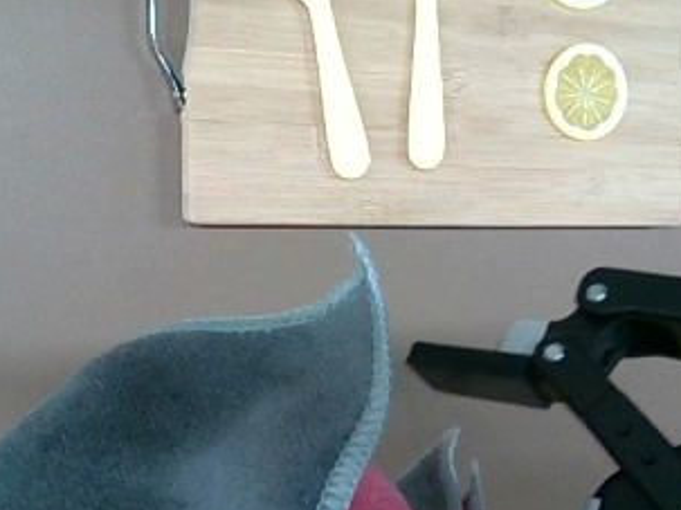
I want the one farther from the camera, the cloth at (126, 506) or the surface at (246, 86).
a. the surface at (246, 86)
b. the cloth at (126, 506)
a
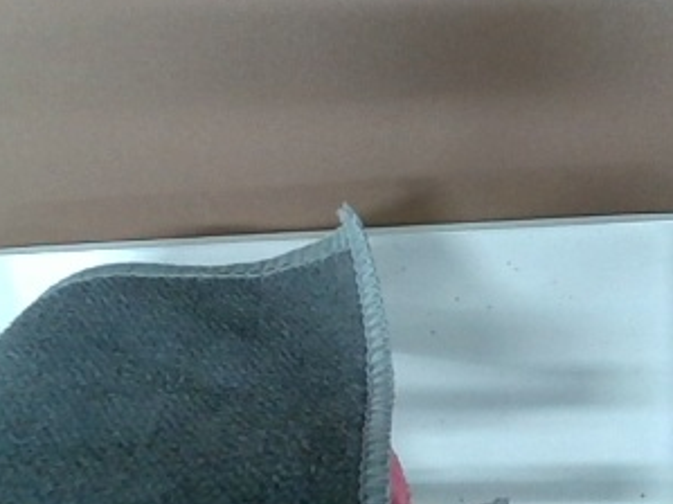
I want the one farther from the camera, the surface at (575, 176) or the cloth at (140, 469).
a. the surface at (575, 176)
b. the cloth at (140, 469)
a
